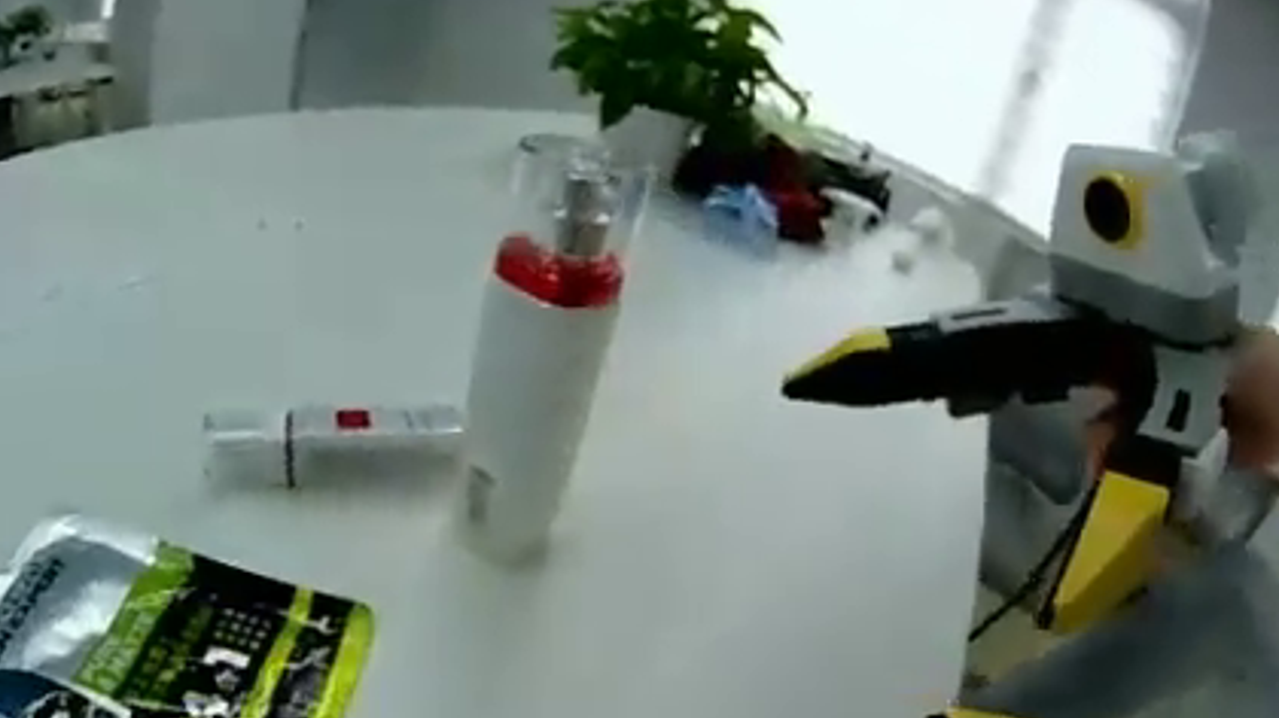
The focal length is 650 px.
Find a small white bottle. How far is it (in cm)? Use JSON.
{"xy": [552, 293], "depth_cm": 20.0}
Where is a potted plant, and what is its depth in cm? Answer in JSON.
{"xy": [674, 59], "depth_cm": 76.5}
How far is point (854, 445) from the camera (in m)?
0.428
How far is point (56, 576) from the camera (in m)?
0.195
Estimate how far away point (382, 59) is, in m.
2.570
